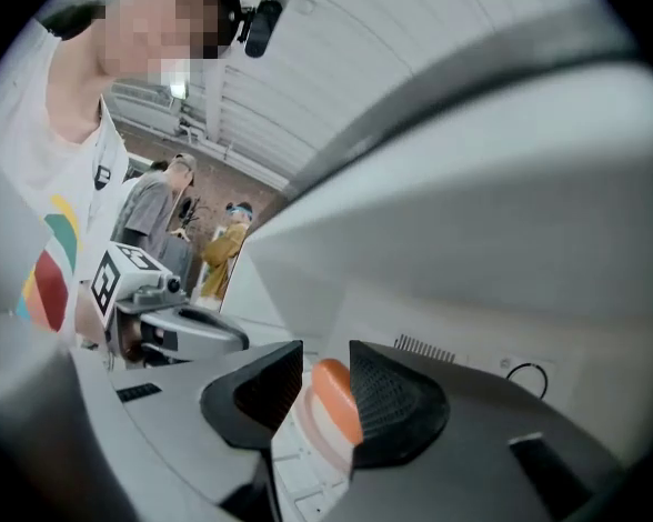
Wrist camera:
Using depth, how far is the surface at (309, 313) from the surface at (372, 308), in m? Reply in plain English. Around 0.108 metres, point to point.
Tell me the distance between the surface at (418, 305) and the surface at (232, 303). Measure in m. Reply in plain English. I get 0.249 metres.
Depth to the surface at (232, 303), please. Measure in m. Reply in plain English. It's about 0.217 metres away.
Tell me the distance between the surface at (239, 278) and the surface at (217, 349). Measure in m. Reply in plain English. 0.113 metres
what is distance of the surface at (217, 349) to the camera
Measure in m. Reply in plain English. 0.121 metres or so.
Please tell me the depth of the surface at (239, 278) as seen from the camera. Measure in m. Reply in plain English. 0.217 metres, roughly.
